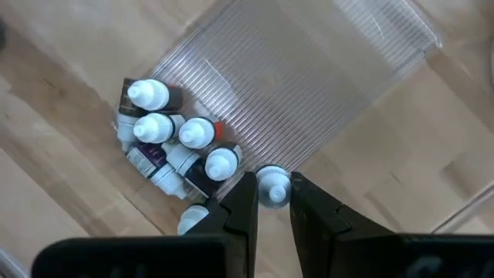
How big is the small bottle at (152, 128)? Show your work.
Physical size ≈ 2.6 cm
Opposite edges: (133, 128), (179, 128)
Size in pixels = 179 − 133 = 46 px
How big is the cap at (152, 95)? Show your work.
Physical size ≈ 2.2 cm
Opposite edges: (127, 95), (168, 95)
Size in pixels = 168 − 127 = 41 px
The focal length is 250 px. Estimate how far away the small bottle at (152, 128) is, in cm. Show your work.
Distance = focal length × physical size / size in pixels = 250 × 2.6 / 46 = 14.1 cm
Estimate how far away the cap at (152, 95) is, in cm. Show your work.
Distance = focal length × physical size / size in pixels = 250 × 2.2 / 41 = 13.4 cm
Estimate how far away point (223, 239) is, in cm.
3.6
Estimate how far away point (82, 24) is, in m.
0.175
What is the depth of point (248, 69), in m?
0.171
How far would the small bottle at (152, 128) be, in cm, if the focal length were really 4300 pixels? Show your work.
Distance = focal length × physical size / size in pixels = 4300 × 2.6 / 46 = 243.0 cm
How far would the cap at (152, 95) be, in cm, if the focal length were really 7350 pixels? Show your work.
Distance = focal length × physical size / size in pixels = 7350 × 2.2 / 41 = 394.4 cm
